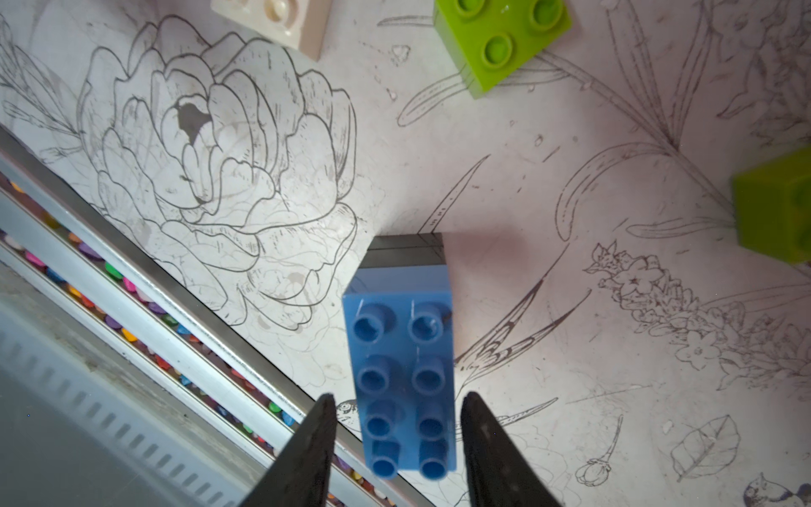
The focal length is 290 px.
The up/down offset of the long blue brick at (401,350) from the tool axis, in the gripper's frame, is 27 millimeters up.
